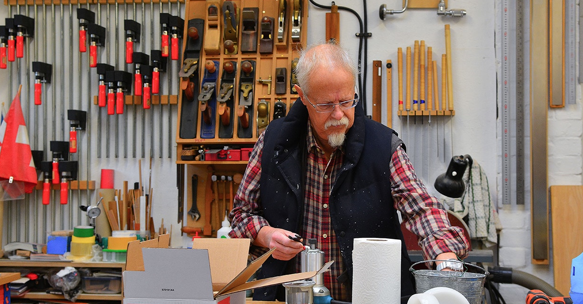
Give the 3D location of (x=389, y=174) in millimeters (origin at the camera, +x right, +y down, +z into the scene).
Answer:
(369, 87, 2078)

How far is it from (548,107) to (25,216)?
378cm

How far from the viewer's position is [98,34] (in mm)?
3924

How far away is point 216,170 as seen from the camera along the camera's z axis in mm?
3915

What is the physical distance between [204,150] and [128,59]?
2.87 feet

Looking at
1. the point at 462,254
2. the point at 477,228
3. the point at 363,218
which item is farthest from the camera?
the point at 477,228

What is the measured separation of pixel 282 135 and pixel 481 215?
189 centimetres

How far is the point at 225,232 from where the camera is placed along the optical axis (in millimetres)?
3460

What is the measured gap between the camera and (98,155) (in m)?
4.07

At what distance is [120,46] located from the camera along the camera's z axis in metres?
4.11

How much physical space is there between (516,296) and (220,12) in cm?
281

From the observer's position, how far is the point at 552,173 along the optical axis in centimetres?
364

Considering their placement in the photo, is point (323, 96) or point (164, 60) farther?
point (164, 60)

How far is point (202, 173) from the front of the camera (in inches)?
153

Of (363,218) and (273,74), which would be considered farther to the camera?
(273,74)

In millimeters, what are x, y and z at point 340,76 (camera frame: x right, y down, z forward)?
(176, -273, 1977)

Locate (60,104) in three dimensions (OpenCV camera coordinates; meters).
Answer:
(-1.71, -0.35, 4.11)

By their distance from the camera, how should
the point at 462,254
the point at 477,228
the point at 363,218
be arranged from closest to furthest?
the point at 462,254, the point at 363,218, the point at 477,228

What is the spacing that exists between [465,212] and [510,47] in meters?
1.17

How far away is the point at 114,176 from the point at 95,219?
0.42 metres

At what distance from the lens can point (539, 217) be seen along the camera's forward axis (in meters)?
3.62

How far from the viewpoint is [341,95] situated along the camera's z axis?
6.56 feet
